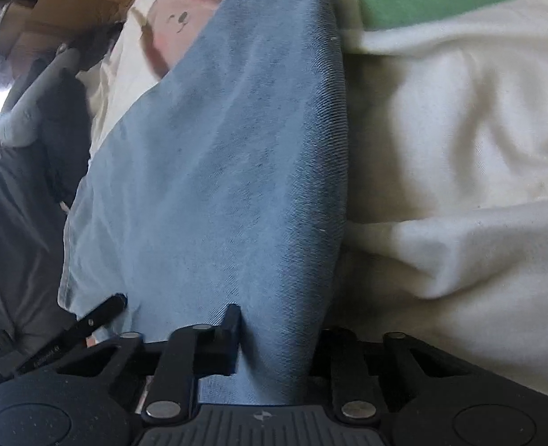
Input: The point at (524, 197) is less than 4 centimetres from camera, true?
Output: No
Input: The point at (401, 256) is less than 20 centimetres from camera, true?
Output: Yes
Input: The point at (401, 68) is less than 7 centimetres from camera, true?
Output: No
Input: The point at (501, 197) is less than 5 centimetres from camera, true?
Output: No
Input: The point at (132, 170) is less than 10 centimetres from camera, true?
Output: No
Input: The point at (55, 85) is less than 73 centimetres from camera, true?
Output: Yes
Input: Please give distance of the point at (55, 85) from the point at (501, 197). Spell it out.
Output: Sixty-nine centimetres
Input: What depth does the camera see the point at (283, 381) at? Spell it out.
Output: Ten centimetres
